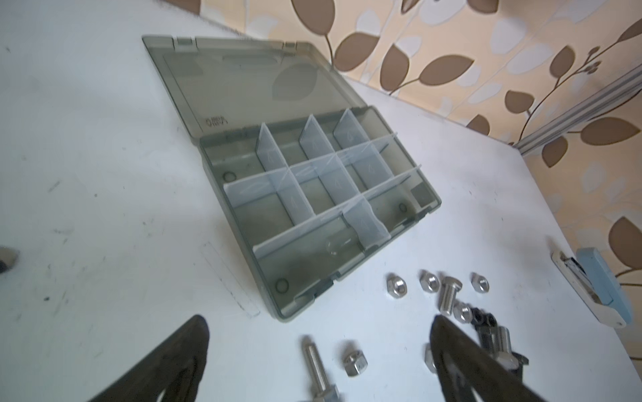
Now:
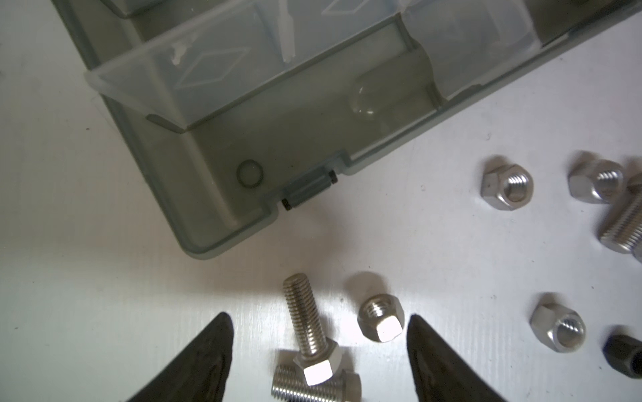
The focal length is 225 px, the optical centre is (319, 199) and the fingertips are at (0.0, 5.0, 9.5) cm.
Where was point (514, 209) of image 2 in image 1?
[401, 297]
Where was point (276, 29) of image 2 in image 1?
[300, 224]
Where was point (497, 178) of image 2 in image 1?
[392, 283]
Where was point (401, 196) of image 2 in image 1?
[355, 294]
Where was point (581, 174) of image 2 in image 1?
[423, 279]
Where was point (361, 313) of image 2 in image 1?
[344, 362]
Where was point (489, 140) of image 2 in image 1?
[385, 265]
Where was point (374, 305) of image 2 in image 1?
[351, 357]
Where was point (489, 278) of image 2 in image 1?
[400, 336]
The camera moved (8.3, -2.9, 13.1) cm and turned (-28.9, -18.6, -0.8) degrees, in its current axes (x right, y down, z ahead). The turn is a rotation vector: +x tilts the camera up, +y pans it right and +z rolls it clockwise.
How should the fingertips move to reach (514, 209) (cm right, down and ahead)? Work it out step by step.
Match in image 1: (401, 297)
Lens distortion: small, but non-square pixels can throw off triangulation
Estimated depth ~ 13.1 cm
Right of the camera = (x - centre x) * depth / focal length = (514 - 319) * 13.1 / 225 = 11.4 cm
Down from the camera = (y - centre y) * depth / focal length = (209 - 199) * 13.1 / 225 = 0.6 cm
From the fingertips = (right, down, depth) - fingertips = (11.4, 0.6, 13.1) - (0.0, 5.0, 9.5) = (11.4, -4.4, 3.6) cm
If I closed now, would that point be between the fingertips? no
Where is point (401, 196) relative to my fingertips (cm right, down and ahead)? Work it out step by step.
Match in image 1: (355, 294)
Lens distortion: small
With the camera's turn undone = (355, 294) rotated by (28.9, 18.6, 0.8) degrees = (431, 179)
Shift in x = 431 - 401 = 30 px
Pixels from centre = 431 - 319 = 112 px
Depth = (focal length * move right - pixels from centre * move ahead) / shift = (225 * 8.3 - 112 * 13.1) / 30 = (1867.5 - 1467.2) / 30 = 400.3 / 30 = 13.3 cm
Right of the camera = (x - centre x) * depth / focal length = (401 - 319) * 13.3 / 225 = 4.8 cm
Down from the camera = (y - centre y) * depth / focal length = (196 - 199) * 13.3 / 225 = -0.2 cm
From the fingertips = (right, down, depth) - fingertips = (4.8, -0.2, 13.3) - (0.0, 5.0, 9.5) = (4.8, -5.2, 3.8) cm
If I closed now, would that point be between the fingertips? no
